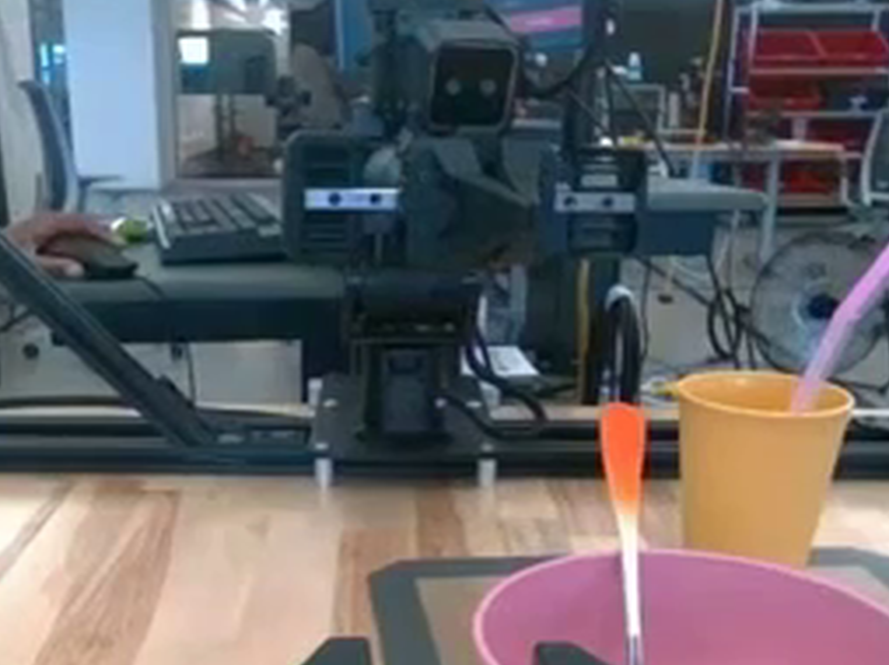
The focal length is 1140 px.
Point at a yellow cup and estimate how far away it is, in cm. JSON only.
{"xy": [757, 453], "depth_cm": 52.3}
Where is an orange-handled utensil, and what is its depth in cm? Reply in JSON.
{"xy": [617, 418], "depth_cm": 47.6}
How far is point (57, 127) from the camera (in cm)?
441.1
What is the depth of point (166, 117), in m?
4.785
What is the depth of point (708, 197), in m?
1.217
